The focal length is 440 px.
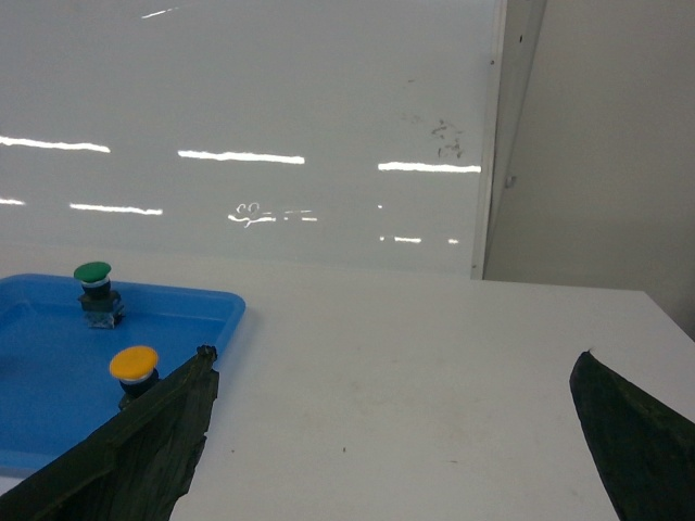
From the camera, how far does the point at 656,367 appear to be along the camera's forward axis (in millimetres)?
514

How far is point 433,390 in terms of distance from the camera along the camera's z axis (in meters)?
0.465

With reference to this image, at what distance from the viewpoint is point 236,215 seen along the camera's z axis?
686 millimetres

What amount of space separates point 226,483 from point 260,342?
18.0 cm

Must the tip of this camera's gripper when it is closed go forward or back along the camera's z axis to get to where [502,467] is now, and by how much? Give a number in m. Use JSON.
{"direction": "forward", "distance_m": 0.285}

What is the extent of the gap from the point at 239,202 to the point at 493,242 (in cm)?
41.9

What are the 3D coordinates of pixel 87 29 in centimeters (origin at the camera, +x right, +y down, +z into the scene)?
(-39.4, -35.9, 63.8)

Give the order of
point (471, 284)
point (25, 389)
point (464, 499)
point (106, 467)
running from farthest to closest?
point (471, 284), point (25, 389), point (464, 499), point (106, 467)

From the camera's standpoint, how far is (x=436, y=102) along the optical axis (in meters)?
0.657

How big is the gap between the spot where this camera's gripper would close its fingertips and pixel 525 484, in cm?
34.5

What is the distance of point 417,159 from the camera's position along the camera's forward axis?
26.33 inches

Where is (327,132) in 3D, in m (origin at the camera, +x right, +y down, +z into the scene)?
(-0.039, -0.211, 0.661)

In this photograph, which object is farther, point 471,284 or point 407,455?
point 471,284

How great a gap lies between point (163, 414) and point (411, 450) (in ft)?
1.186

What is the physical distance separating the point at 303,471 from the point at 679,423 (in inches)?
13.64

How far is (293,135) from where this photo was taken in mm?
662

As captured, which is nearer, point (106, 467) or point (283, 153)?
point (106, 467)

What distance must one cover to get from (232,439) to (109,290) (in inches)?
9.54

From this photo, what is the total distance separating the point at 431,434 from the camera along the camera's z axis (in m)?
0.415

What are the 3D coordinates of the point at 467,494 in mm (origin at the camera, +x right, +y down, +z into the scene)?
(97, 189, 363)

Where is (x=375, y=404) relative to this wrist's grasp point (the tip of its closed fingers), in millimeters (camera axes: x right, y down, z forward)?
(14, 115, 343)

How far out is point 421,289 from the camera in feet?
2.090

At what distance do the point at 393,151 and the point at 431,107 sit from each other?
8.7 cm

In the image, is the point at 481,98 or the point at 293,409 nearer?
the point at 293,409

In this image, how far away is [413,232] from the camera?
0.683 meters

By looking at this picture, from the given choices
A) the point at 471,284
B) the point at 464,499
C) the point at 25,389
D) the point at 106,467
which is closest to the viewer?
the point at 106,467

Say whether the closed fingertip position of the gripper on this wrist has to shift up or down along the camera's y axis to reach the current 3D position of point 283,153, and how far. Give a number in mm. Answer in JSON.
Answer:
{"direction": "up", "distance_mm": 204}
